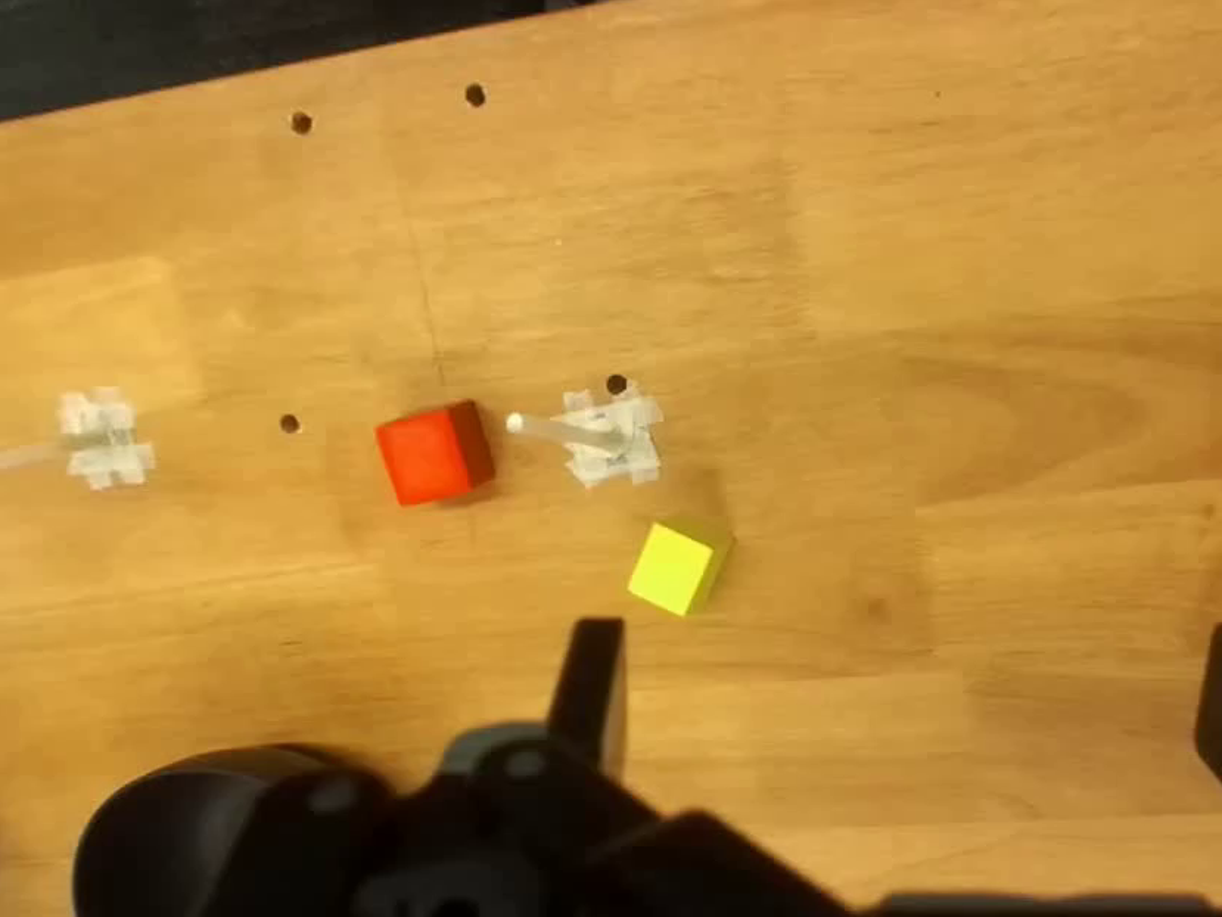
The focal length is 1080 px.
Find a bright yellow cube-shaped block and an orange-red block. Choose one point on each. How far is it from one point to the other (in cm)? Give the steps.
Bright yellow cube-shaped block: pixel (680, 562), depth ~ 45.9 cm
Orange-red block: pixel (438, 459), depth ~ 46.8 cm
Offset in the image plane ~ 11.4 cm
Depth offset = 46.8 - 45.9 = 0.9 cm
Distance = sqrt(offset in the image plane**2 + depth offset**2) = sqrt(11.4**2 + 0.9**2) = 11.4 cm
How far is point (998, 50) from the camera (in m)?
0.41
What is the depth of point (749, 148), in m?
0.44
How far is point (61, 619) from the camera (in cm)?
56.2
